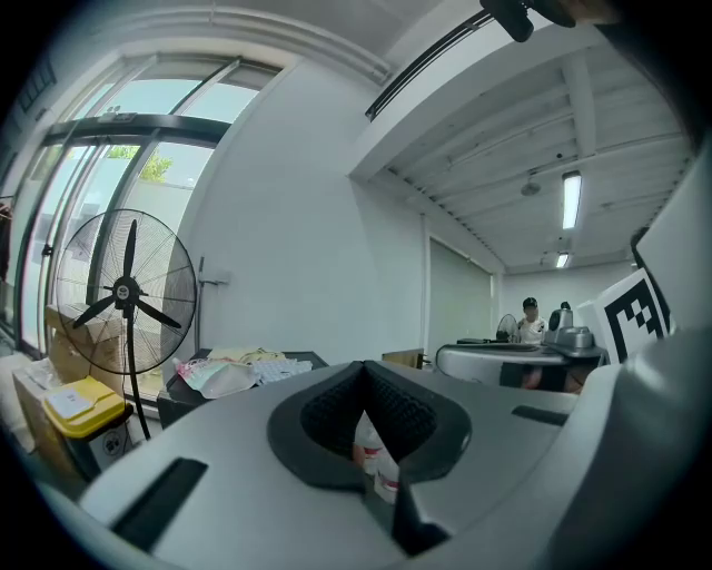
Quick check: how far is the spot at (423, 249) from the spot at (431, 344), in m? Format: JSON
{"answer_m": 1.365}

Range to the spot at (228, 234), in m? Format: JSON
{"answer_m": 0.888}

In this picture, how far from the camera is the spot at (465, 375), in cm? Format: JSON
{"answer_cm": 9.9}

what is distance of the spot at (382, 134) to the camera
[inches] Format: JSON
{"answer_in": 40.5}

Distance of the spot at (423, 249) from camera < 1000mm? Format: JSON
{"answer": false}

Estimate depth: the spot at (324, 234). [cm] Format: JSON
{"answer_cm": 127.2}

